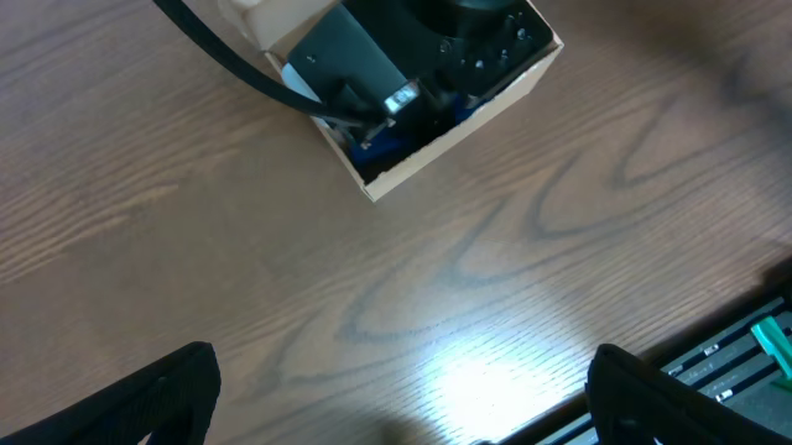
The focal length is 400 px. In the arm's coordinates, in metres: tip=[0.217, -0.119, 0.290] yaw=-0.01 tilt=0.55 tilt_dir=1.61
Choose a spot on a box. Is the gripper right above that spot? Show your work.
Box: at (274, 22)
Where the gripper would land: (404, 285)
Offset right in the picture ≈ -0.104 m
Offset up in the picture ≈ 0.210 m
Picture right, in the arm's axes = (cos(yaw), sin(yaw)) = (cos(-0.01), sin(-0.01)) = (1.000, -0.010)
Picture up, in the arm's axes = (-sin(yaw), cos(yaw)) = (0.010, 1.000)
Move = offset right · picture right + offset up · picture up = -0.104 · (1.000, -0.010) + 0.210 · (0.010, 1.000) = (-0.102, 0.211) m
Target = tip + move = (0.217, -0.119) + (-0.102, 0.211) = (0.115, 0.092) m
Length of the move = √((-0.102)² + 0.211²) = 0.234 m
Lined up (within 0.02 m)? 0.234 ≥ 0.02, so no
